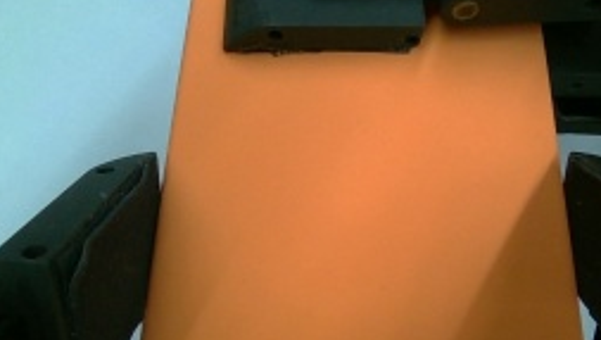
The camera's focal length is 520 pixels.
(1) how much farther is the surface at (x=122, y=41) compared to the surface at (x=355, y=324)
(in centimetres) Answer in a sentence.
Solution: How much farther the surface at (x=122, y=41) is than the surface at (x=355, y=324) from the camera: 17.8 cm.
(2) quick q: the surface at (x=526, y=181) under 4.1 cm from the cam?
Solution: Nope.
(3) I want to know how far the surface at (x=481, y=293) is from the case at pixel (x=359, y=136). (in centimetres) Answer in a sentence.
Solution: The 3D distance between the surface at (x=481, y=293) and the case at pixel (x=359, y=136) comes to 3.3 cm.
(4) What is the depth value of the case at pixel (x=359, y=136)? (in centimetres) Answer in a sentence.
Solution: The distance between the camera and the case at pixel (x=359, y=136) comes out to 9.1 cm.
